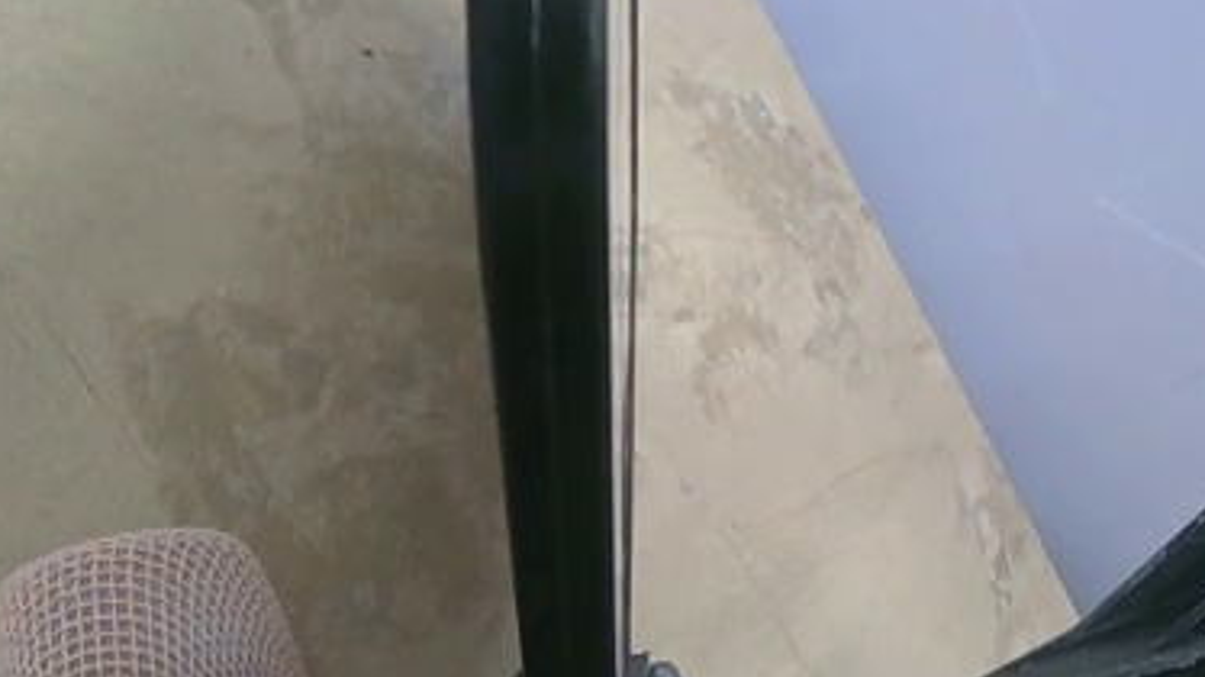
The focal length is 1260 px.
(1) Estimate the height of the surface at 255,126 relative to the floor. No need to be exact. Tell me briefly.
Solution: It's 0 in up.
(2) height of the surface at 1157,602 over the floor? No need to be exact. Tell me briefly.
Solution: Its height is 5 in.
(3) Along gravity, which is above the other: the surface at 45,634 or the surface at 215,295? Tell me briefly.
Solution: It's the surface at 45,634.
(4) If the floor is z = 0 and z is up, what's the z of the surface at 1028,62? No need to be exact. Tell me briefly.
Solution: Its height is 3 in.
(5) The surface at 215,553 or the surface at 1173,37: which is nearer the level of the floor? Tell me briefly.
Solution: It's the surface at 215,553.
